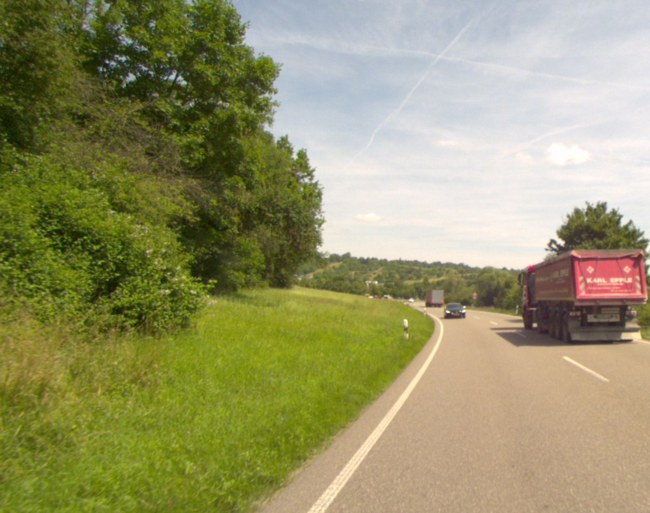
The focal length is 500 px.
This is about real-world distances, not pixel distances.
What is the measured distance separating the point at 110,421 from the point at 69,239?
165 inches

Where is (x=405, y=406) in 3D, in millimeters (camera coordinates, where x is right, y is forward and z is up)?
(1335, 8054, -2446)

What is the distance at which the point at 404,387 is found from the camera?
978 cm

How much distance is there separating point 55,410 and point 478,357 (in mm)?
10285

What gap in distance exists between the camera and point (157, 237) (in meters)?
13.4

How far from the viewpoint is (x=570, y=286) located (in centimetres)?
1496

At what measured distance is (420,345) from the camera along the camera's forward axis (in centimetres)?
1726

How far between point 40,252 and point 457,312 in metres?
37.9

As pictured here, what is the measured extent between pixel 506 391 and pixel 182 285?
25.1 ft

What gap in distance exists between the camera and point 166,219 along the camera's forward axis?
13849 millimetres

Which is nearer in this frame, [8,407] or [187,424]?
[8,407]

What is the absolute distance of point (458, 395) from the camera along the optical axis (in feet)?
27.8

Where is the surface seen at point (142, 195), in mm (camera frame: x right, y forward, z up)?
(-3781, 13397, 1303)

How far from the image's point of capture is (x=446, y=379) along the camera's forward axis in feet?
34.0

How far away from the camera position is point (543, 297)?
2223cm

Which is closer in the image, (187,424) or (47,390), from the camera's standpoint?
(47,390)

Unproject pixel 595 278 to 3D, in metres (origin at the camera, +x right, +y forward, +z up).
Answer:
(7.78, 13.03, -0.54)

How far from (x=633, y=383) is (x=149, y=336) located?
9.51 meters

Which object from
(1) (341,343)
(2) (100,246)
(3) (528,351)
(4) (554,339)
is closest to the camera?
(2) (100,246)

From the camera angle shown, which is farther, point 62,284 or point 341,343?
point 341,343

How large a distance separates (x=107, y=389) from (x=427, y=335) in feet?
51.7

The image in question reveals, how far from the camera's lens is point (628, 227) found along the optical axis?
31300mm

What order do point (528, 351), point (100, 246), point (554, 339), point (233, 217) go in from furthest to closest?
point (233, 217) > point (554, 339) > point (528, 351) > point (100, 246)
